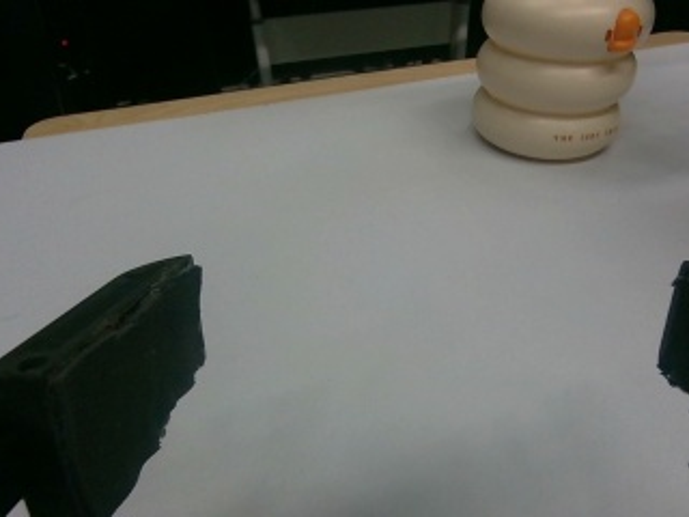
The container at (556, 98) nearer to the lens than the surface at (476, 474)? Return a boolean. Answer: false
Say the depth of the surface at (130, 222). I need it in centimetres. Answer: In this image, the depth of the surface at (130, 222) is roughly 28.1 cm.
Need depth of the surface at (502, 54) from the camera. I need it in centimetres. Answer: The distance between the lens and the surface at (502, 54) is 28.4 cm.
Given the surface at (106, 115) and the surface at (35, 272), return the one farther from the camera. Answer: Of the two, the surface at (106, 115) and the surface at (35, 272), the farther is the surface at (106, 115).
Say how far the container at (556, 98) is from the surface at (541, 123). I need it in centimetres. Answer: From the container at (556, 98) to the surface at (541, 123) it is 1.9 cm.
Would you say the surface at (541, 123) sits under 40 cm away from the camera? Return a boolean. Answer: true
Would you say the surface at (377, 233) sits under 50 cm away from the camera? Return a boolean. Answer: true
